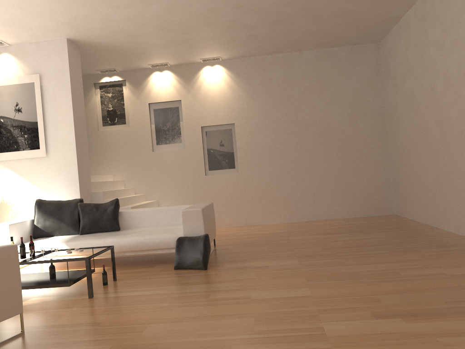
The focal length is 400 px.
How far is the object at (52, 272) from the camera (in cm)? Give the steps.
Opposite edges: (51, 262), (53, 279)
Actual span ≈ 19.6 cm
Span in the image = sqrt((53 - 51)^2 + (279 - 262)^2) = 17 px
Distance = focal length * actual span / span in the image = 400 * 19.6 / 17 = 461.2 cm
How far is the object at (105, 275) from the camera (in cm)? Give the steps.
Opposite edges: (103, 264), (105, 285)
Actual span ≈ 24.6 cm
Span in the image = sqrt((105 - 103)^2 + (285 - 264)^2) = 21 px
Distance = focal length * actual span / span in the image = 400 * 24.6 / 21 = 468.6 cm
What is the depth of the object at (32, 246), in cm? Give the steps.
Opposite edges: (31, 234), (32, 258)
Actual span ≈ 26.8 cm
Span in the image = sqrt((32 - 31)^2 + (258 - 234)^2) = 24 px
Distance = focal length * actual span / span in the image = 400 * 26.8 / 24 = 446.7 cm
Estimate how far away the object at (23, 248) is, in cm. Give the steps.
Opposite edges: (21, 237), (23, 258)
Actual span ≈ 24.7 cm
Span in the image = sqrt((23 - 21)^2 + (258 - 237)^2) = 21 px
Distance = focal length * actual span / span in the image = 400 * 24.7 / 21 = 470.5 cm
